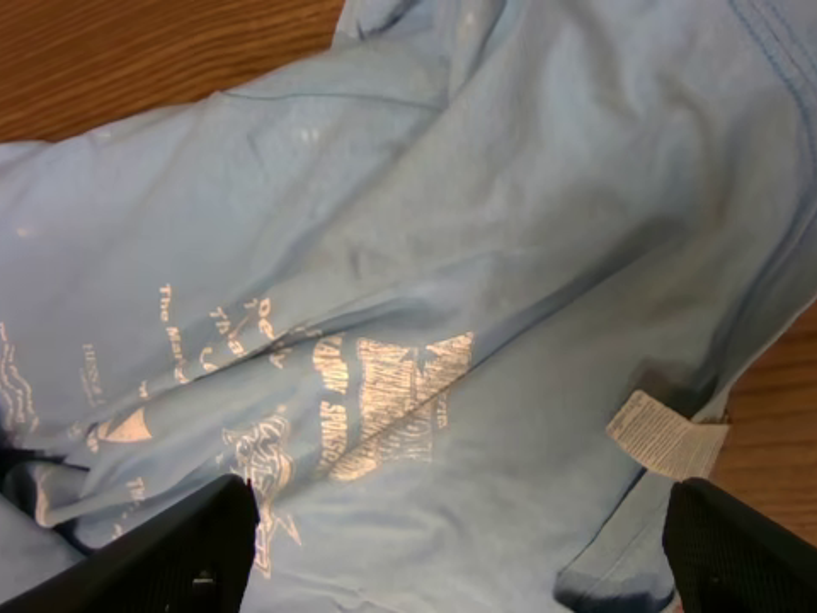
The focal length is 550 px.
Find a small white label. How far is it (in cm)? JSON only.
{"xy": [674, 445], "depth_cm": 21.1}
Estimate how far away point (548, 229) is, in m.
0.213
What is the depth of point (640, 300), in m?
0.209
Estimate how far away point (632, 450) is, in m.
0.217
